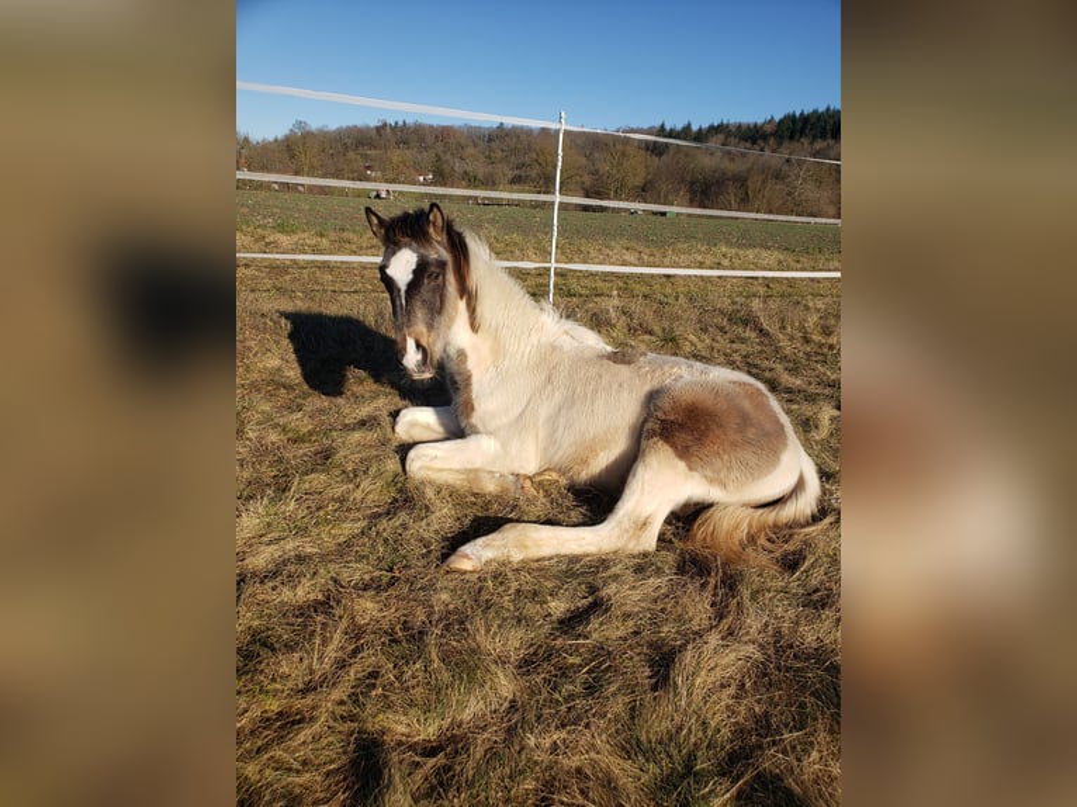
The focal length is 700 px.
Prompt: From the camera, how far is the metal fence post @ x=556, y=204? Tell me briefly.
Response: 4.75 m, roughly.

